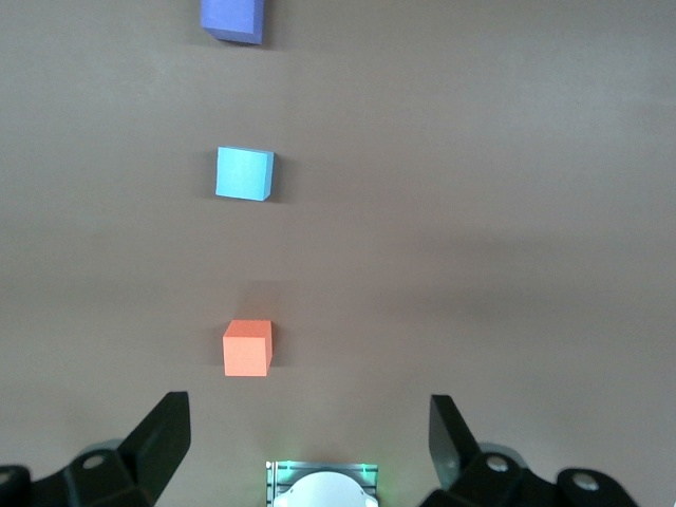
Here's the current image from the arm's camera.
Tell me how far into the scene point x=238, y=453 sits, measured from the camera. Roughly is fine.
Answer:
About 0.70 meters
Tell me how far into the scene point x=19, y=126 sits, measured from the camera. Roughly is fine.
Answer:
About 0.54 meters
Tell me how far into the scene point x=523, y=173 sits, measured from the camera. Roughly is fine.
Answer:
About 0.58 meters
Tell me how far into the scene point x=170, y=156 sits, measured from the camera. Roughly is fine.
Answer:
About 0.56 meters
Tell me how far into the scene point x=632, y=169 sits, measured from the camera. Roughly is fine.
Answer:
About 0.58 meters
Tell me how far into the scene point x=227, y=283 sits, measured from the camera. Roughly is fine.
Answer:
About 0.62 meters
